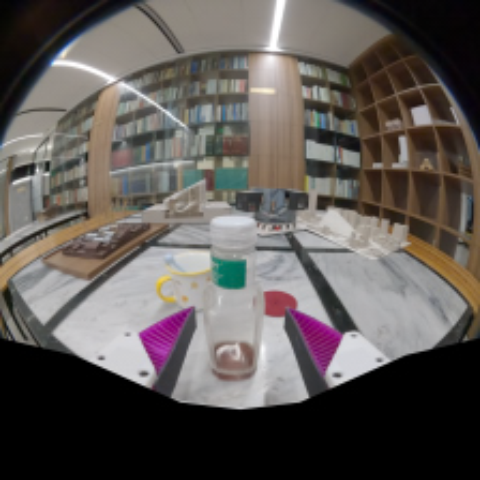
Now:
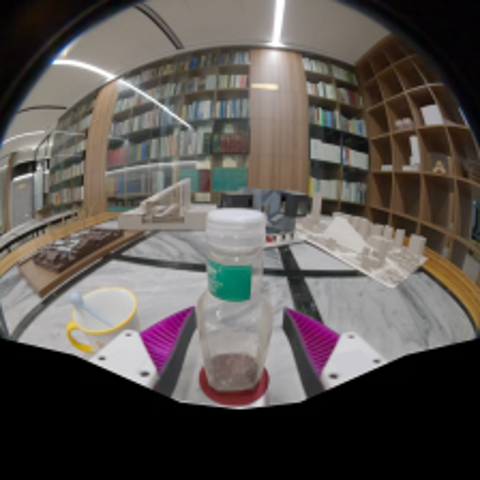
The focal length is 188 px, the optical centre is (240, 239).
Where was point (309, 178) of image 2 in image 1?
[305, 177]
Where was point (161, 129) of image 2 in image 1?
[165, 132]
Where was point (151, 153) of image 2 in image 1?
[155, 154]
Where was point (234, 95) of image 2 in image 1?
[234, 99]
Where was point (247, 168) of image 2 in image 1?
[246, 168]
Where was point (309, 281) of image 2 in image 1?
[311, 254]
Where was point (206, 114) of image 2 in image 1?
[208, 118]
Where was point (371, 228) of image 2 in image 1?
[360, 219]
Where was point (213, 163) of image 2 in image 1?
[215, 164]
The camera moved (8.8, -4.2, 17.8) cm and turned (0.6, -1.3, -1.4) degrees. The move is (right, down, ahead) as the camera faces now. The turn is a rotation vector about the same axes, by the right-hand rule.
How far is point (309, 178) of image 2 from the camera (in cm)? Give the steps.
Match in image 1: (305, 177)
Lens distortion: too large to triangulate
Estimated depth ≈ 209.4 cm
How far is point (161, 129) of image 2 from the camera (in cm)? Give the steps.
Match in image 1: (165, 132)
Lens distortion: too large to triangulate
Estimated depth ≈ 209.9 cm
